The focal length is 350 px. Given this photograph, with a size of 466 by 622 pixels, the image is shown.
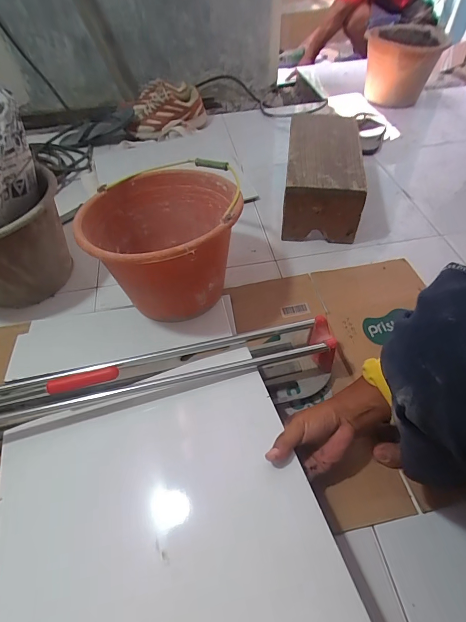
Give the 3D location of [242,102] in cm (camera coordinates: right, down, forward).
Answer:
(3.9, -88.5, 147.6)

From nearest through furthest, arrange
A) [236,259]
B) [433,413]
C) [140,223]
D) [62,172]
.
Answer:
[433,413] < [140,223] < [236,259] < [62,172]

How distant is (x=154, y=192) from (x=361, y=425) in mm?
569

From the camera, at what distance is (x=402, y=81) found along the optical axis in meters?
1.220

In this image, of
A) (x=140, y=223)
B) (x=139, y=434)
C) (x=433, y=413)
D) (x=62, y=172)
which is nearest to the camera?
(x=433, y=413)

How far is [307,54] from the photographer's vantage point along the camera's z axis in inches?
69.72

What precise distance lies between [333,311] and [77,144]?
1.028 m

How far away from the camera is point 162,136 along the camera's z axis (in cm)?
116.9

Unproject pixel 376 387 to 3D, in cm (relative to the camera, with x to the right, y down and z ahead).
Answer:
(19.5, 10.4, 47.2)

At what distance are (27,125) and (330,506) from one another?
1.571m

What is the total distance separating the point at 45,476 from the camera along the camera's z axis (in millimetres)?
504

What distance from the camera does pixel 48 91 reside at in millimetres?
1358

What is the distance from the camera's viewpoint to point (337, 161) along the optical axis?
77.4 centimetres

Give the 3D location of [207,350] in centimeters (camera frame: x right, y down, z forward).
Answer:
(-4.3, 6.6, 57.6)

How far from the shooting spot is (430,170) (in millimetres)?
1047

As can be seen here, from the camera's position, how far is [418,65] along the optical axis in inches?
46.93

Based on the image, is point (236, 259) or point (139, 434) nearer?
point (139, 434)

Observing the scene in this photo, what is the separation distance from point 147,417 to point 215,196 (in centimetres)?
42.9

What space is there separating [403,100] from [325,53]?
1025 mm

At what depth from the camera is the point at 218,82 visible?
148.4 centimetres

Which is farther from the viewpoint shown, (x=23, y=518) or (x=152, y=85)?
(x=152, y=85)

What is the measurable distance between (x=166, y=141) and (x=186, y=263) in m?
0.840

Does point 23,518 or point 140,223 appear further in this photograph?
point 140,223
